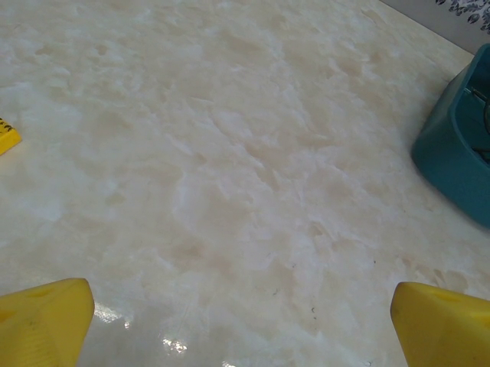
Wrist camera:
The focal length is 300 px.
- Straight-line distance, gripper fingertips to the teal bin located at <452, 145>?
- Around 0.293 m to the teal bin located at <452, 145>.
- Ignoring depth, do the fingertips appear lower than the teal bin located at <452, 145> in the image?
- Yes.
